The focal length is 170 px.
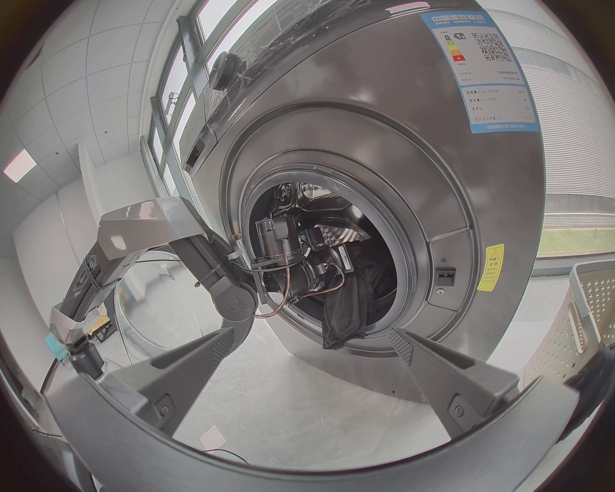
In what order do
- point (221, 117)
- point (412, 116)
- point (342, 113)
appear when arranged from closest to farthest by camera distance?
point (412, 116) → point (342, 113) → point (221, 117)

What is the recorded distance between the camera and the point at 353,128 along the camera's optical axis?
134 millimetres

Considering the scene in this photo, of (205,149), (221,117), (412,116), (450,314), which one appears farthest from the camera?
(205,149)

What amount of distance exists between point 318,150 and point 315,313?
336 mm

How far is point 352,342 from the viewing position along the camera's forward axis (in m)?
0.320

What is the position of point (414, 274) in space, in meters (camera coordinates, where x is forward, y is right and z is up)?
(0.173, 0.124, -0.034)

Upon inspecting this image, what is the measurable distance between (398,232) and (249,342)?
87.6cm

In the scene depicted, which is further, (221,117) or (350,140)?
(221,117)

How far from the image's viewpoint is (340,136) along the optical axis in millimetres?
145

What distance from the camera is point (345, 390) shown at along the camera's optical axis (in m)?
0.430

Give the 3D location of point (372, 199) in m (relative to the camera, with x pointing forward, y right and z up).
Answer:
(0.164, 0.067, 0.049)

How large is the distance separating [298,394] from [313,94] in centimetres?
75.3

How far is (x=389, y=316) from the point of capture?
0.224 metres

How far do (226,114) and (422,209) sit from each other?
0.288m

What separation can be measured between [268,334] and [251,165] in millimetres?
797

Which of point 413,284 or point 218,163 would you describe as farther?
point 218,163

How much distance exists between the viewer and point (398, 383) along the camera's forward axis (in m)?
0.298

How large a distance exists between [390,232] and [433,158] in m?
0.085

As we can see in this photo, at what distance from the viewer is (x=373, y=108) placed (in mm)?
113

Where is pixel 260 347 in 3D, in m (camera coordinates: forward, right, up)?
(0.707, -0.232, -0.493)

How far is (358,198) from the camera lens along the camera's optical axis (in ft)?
0.556

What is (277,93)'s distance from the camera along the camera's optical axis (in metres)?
0.144

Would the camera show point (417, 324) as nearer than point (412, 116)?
No
